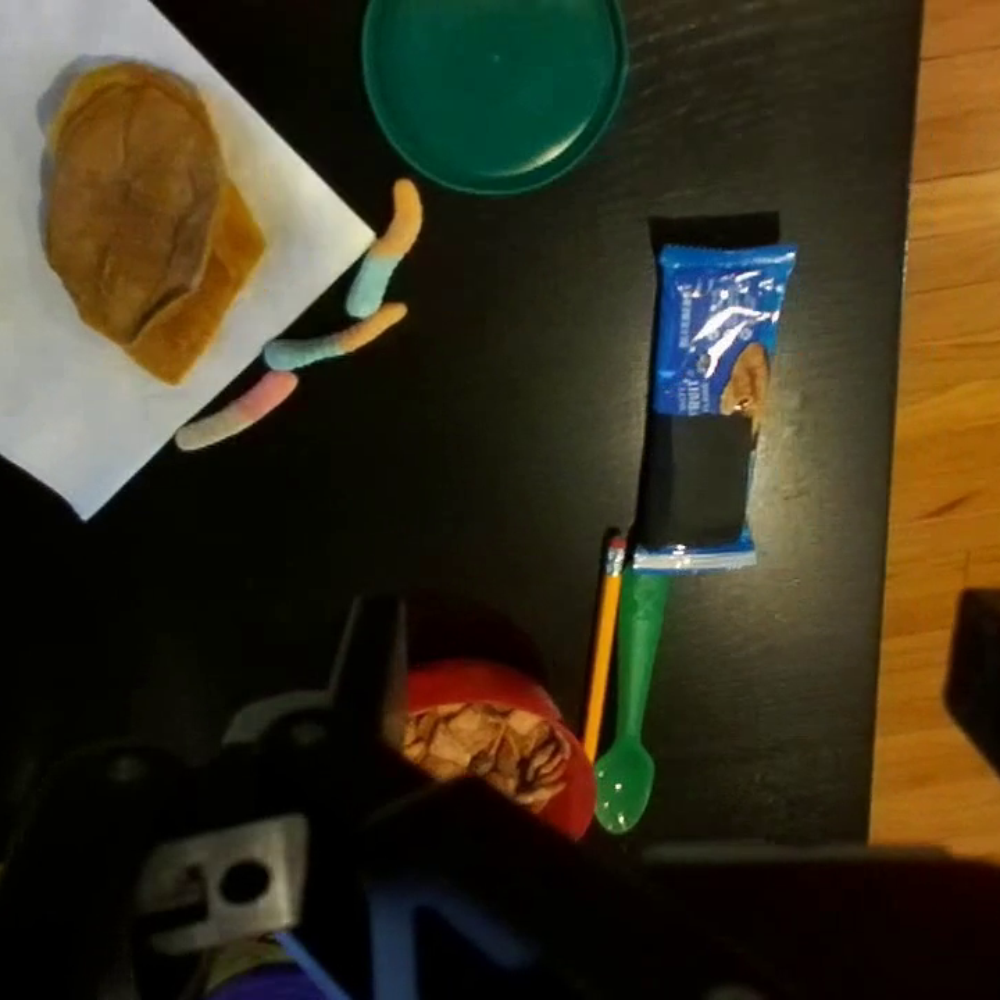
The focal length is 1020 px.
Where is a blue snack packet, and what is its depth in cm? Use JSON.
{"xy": [724, 286], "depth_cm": 39.2}
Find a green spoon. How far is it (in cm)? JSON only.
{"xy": [625, 765], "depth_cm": 51.2}
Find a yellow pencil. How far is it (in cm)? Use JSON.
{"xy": [618, 546], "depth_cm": 44.7}
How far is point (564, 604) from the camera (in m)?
0.47
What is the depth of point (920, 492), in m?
1.45
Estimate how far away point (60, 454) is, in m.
0.40
